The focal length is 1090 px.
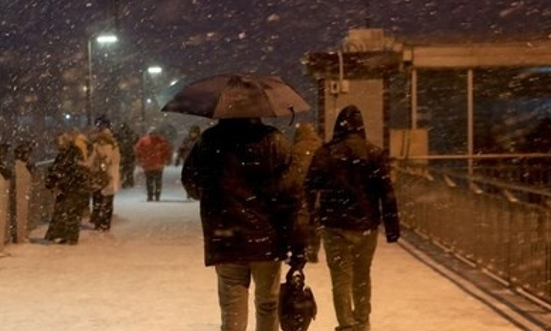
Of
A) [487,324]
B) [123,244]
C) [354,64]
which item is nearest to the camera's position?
[487,324]

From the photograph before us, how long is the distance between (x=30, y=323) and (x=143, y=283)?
2437 mm

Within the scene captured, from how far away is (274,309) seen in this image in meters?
6.12

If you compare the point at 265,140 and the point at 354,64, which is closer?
the point at 265,140

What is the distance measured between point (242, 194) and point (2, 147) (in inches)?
360

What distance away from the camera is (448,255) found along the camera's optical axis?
13.7 meters

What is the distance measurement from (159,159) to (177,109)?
55.9 ft

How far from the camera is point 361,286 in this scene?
7.89 meters

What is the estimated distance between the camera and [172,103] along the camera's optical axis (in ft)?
20.1

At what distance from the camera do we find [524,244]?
407 inches

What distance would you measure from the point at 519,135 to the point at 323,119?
12.9 feet

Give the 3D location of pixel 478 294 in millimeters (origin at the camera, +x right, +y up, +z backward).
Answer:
(1940, -1244, -10520)

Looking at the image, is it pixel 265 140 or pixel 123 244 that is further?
pixel 123 244

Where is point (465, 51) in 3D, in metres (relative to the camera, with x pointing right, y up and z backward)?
(3.45, 2.07, -20.08)

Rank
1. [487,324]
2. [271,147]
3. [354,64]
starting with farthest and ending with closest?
[354,64], [487,324], [271,147]

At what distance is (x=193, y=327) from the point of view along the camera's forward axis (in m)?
8.72

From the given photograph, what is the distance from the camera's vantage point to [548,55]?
20306 mm

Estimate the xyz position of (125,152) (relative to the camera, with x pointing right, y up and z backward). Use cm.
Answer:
(-392, 35, -2826)

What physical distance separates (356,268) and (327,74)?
12.3 metres

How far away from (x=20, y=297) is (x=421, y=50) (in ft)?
37.2

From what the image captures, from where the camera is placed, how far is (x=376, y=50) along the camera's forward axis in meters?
19.8

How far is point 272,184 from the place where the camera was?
5883 millimetres
